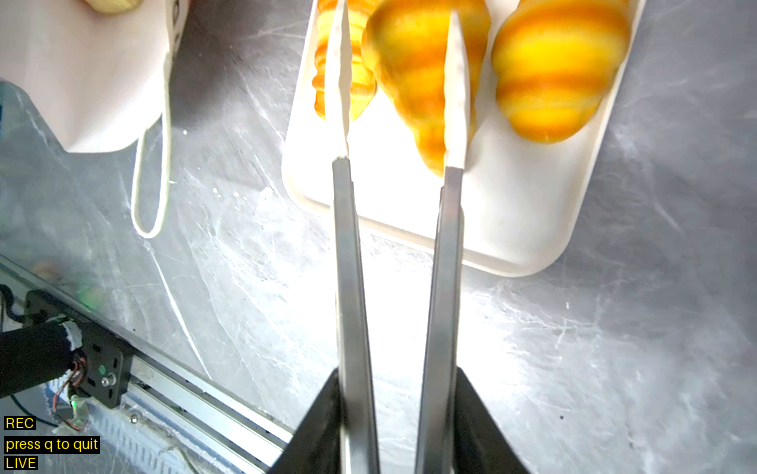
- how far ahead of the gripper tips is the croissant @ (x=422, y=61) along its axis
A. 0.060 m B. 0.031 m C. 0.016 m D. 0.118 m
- D
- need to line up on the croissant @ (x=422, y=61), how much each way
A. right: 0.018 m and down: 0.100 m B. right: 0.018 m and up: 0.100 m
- B
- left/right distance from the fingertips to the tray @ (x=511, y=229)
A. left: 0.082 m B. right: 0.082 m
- B
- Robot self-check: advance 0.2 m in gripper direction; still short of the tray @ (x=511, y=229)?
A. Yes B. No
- B
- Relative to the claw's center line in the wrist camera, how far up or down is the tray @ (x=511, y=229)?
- up: 0.004 m
